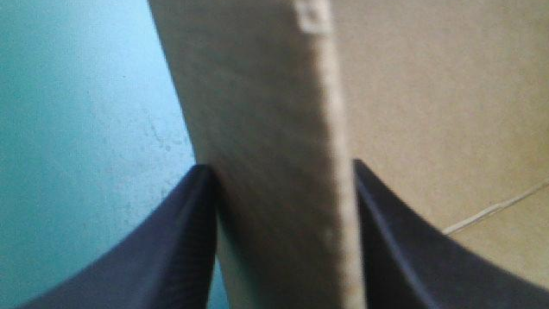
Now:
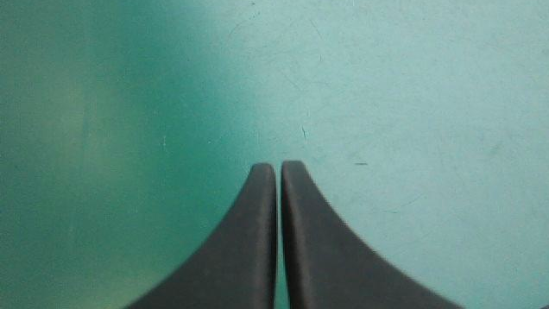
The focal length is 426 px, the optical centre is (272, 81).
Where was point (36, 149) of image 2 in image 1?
out of view
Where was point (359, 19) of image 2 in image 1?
out of view
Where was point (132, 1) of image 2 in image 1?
out of view
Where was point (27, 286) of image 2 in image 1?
out of view
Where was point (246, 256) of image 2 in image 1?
on the gripper
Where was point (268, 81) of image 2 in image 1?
out of view
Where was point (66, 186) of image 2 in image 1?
out of view
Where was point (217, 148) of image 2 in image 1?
out of view
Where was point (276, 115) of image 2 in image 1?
out of view
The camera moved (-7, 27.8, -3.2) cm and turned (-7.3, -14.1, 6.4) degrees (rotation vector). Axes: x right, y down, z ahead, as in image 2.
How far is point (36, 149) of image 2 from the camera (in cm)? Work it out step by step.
In image 1: out of view, so can't triangulate
Depth by eye ≈ 37.3 cm
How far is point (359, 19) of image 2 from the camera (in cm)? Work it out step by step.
In image 1: out of view, so can't triangulate
Depth by eye ≈ 39.5 cm
